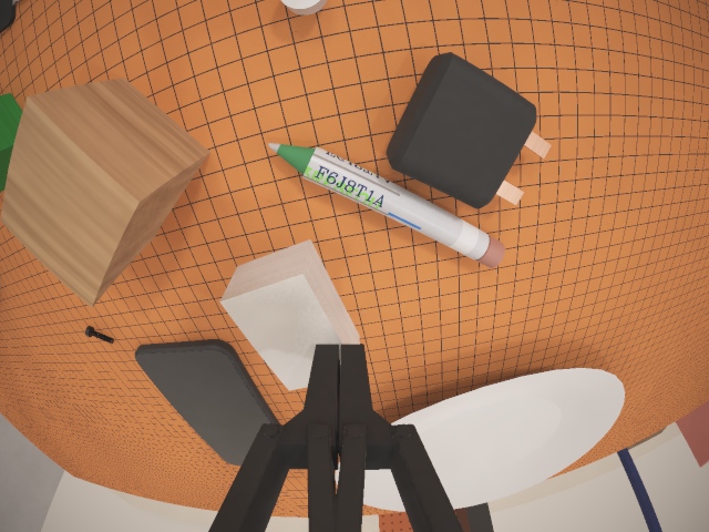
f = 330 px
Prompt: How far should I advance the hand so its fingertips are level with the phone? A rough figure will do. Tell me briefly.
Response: 1 inch from the fingertips.

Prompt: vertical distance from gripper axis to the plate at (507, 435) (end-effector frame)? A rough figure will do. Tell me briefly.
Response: Roughly 6 inches down.

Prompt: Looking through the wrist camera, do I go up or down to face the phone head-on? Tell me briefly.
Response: Looks like down.

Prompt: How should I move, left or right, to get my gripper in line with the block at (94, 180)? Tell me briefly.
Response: Should be left.

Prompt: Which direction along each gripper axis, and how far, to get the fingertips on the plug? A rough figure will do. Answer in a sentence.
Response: It's 2 inches to the right, 4 inches up and 0 inches forward.

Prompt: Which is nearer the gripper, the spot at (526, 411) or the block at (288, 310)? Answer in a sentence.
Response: Pretty sure it's the block at (288, 310).

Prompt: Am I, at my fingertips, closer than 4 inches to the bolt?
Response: nope

